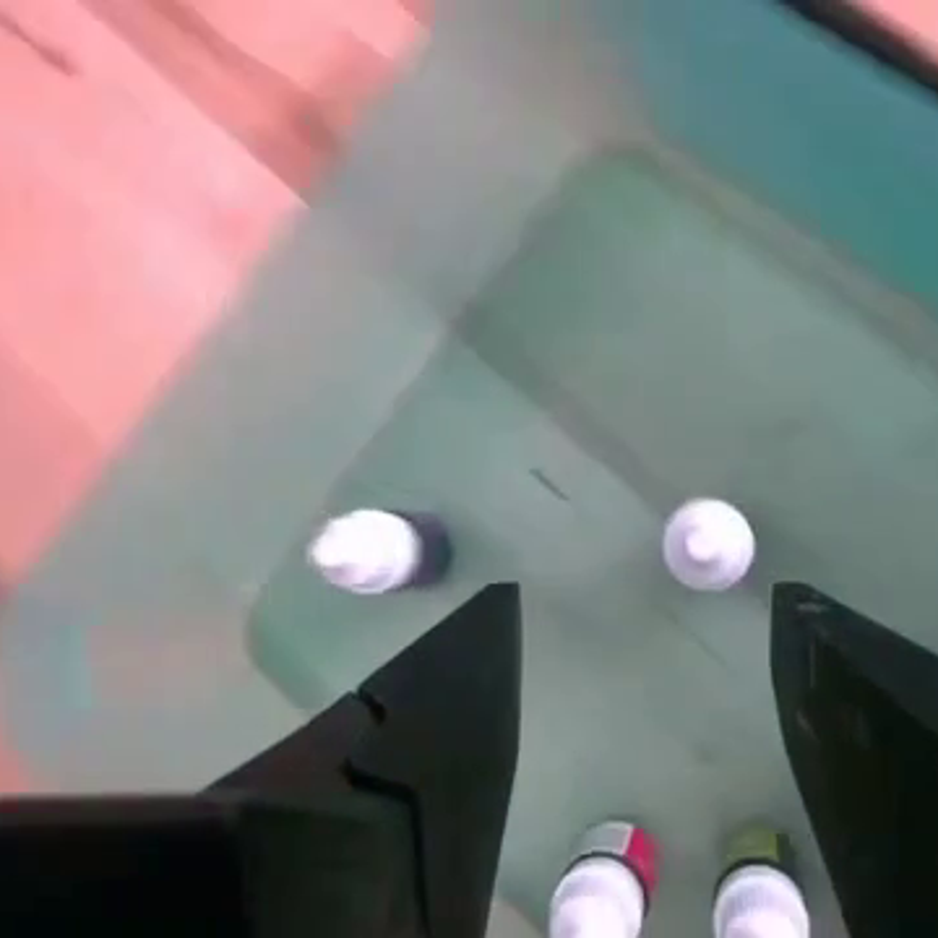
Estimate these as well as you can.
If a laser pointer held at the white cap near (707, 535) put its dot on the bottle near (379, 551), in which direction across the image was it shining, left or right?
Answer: left
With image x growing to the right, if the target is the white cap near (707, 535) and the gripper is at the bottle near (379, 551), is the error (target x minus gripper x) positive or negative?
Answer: positive
